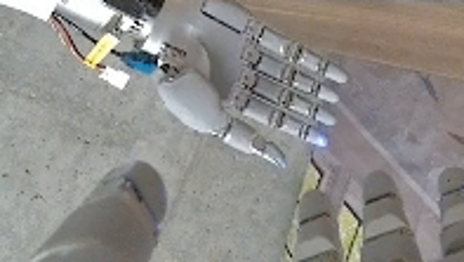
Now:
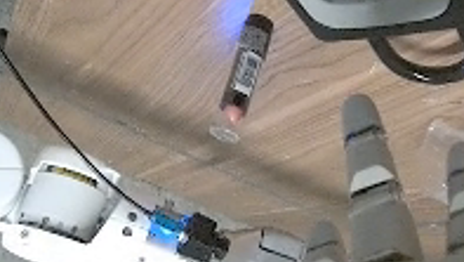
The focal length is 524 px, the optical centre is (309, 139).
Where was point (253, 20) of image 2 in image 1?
out of view
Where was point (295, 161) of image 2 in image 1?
out of view
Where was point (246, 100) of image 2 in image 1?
out of view
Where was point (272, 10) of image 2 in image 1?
out of view
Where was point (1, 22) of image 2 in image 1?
out of view
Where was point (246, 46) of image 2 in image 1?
out of view
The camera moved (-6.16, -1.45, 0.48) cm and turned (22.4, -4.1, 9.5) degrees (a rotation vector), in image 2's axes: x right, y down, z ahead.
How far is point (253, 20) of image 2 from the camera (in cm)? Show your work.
In image 1: out of view, so can't triangulate
Estimated depth ≈ 33.7 cm
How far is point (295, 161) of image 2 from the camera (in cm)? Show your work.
In image 1: out of view, so can't triangulate
Estimated depth ≈ 56.4 cm
